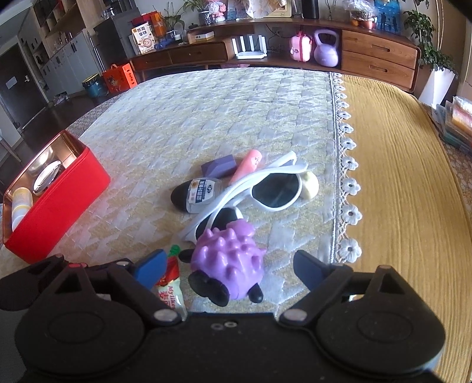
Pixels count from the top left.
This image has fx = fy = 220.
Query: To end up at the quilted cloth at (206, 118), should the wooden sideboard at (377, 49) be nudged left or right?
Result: left
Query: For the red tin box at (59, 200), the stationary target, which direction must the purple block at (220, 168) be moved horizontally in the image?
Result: left
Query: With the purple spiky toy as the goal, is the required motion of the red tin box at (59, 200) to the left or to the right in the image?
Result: right
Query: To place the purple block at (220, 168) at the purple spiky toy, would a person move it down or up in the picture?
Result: down
